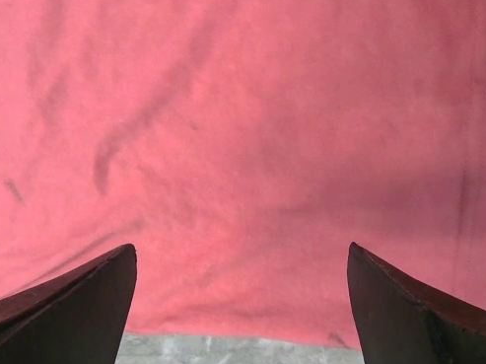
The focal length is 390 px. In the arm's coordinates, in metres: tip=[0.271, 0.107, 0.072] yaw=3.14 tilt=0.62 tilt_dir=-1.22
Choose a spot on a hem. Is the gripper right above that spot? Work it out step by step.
Hem: pixel (226, 323)
Spot straight below the gripper: (272, 208)
Error right in the image ≈ -0.028 m
Error up in the image ≈ -0.076 m
Image right, in the arm's axes = (cos(yaw), sin(yaw)) = (cos(3.14), sin(3.14)) = (-1.000, 0.002)
Image up, in the arm's axes = (-sin(yaw), cos(yaw)) = (-0.002, -1.000)
Move = error right × image right + error up × image up = -0.028 × (-1.000, 0.002) + (-0.076) × (-0.002, -1.000) = (0.028, 0.076) m
Target = tip + move = (0.271, 0.107) + (0.028, 0.076) = (0.299, 0.183) m
Length of the move = √(0.028² + 0.076²) = 0.081 m
Lined up (within 0.02 m)? 0.081 ≥ 0.02, so no
